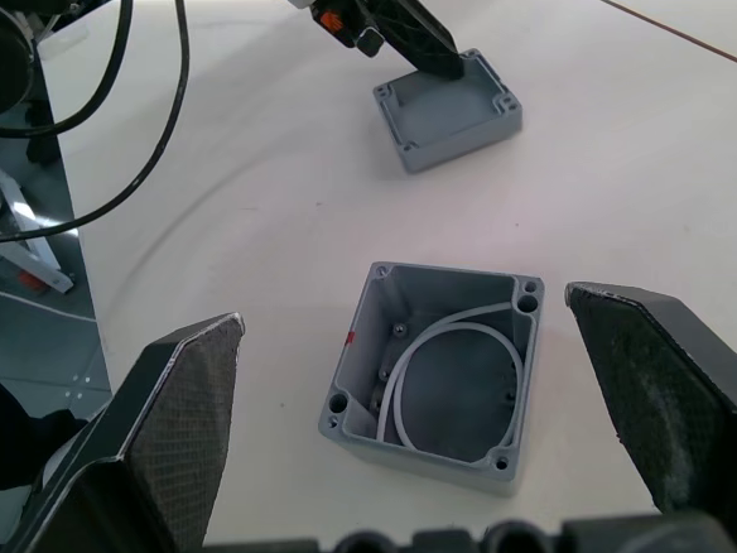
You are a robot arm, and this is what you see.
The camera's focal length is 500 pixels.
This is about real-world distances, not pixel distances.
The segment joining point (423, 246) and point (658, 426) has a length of 20 cm.
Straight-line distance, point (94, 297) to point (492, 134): 27 cm.
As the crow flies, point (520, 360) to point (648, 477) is 11 cm.
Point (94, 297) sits 31 cm from the camera.
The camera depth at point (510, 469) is 16 cm.
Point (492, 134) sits 29 cm from the camera.
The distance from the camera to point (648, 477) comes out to 7 cm.
